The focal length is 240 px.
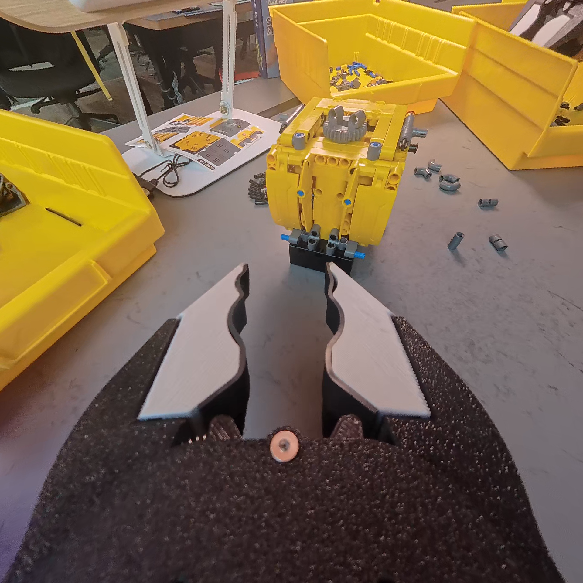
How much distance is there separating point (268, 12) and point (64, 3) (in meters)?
0.422

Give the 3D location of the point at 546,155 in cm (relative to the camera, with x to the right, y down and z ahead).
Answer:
(28.3, -15.1, 27.2)

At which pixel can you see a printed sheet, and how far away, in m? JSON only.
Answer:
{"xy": [205, 138], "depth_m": 0.354}

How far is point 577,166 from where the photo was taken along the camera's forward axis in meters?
0.294

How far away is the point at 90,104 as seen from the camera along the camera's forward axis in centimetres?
219.3

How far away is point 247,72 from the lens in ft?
6.338

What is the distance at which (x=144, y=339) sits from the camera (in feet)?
0.638

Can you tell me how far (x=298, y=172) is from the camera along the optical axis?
17.2 centimetres

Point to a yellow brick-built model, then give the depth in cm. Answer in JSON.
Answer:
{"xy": [334, 170], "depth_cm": 16.0}

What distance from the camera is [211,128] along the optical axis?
373 mm

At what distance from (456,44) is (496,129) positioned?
148 millimetres

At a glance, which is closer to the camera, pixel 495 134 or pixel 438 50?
pixel 495 134

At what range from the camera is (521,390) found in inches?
6.40

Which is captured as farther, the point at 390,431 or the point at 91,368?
the point at 91,368

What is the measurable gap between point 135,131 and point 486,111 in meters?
0.532

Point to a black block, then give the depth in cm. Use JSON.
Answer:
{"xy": [318, 257], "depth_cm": 21.0}

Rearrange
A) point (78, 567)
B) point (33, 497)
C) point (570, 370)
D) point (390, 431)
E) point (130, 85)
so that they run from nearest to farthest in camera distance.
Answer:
point (78, 567) < point (390, 431) < point (33, 497) < point (570, 370) < point (130, 85)

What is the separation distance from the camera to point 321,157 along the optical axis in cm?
16.0

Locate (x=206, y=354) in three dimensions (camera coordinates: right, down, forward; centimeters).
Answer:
(-2.7, 2.0, 7.8)

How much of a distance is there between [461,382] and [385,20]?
66.2 centimetres
